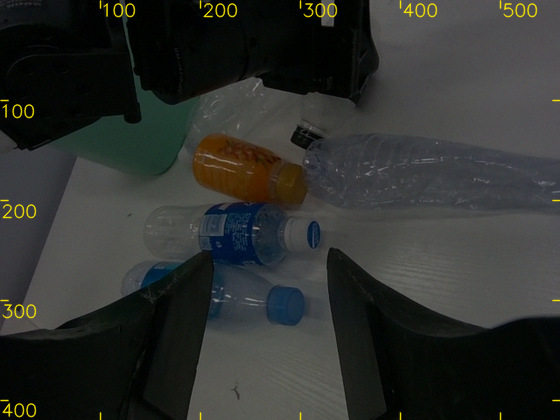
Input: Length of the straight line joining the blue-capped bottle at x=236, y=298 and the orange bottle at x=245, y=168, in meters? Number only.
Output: 0.122
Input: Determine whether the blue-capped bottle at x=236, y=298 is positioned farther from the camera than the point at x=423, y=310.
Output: yes
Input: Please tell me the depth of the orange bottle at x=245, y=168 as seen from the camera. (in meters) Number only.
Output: 0.336
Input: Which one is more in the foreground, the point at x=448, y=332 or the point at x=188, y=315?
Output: point at x=448, y=332
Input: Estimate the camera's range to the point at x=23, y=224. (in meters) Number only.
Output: 0.690
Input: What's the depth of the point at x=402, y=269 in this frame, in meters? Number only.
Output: 0.280
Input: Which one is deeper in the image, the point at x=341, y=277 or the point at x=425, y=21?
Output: point at x=425, y=21
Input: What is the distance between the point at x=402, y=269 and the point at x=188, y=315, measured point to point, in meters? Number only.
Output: 0.213
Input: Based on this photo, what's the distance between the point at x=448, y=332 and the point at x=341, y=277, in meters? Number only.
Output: 0.054
